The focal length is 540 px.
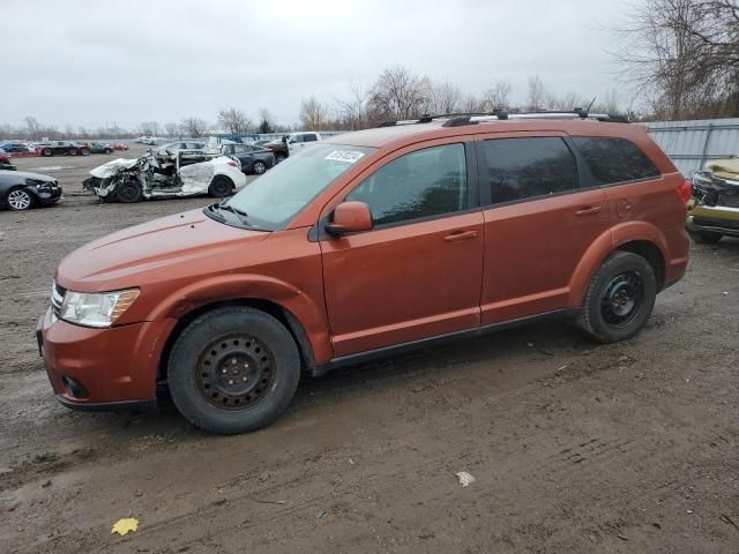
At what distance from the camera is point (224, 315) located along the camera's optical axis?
3.21 meters

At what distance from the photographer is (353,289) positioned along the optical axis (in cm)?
345

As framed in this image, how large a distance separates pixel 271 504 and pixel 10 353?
338 centimetres

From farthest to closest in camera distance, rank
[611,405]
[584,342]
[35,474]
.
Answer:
[584,342] > [611,405] > [35,474]

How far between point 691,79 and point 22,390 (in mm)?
22887

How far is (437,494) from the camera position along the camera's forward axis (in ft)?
9.14

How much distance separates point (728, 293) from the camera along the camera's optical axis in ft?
19.4

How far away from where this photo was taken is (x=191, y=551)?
246 cm

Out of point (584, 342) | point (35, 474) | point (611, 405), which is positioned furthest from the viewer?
point (584, 342)

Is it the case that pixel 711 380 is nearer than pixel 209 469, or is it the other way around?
pixel 209 469

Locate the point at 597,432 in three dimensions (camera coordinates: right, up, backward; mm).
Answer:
(1400, -953, -3303)

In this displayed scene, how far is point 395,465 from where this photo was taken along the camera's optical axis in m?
3.03

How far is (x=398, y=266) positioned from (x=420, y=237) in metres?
0.25

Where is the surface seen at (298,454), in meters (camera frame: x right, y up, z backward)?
(-0.42, -1.05, -3.18)

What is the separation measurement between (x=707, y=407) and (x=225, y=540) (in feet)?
10.2

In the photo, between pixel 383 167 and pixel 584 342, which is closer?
pixel 383 167

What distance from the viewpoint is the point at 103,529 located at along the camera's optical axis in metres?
2.62

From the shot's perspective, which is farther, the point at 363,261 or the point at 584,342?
the point at 584,342

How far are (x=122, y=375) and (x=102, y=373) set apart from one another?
11cm

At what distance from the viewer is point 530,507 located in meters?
2.68

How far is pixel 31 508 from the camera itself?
9.09ft

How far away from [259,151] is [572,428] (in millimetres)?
23405

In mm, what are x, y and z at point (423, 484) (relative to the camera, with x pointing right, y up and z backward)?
(286, -1105, -2867)
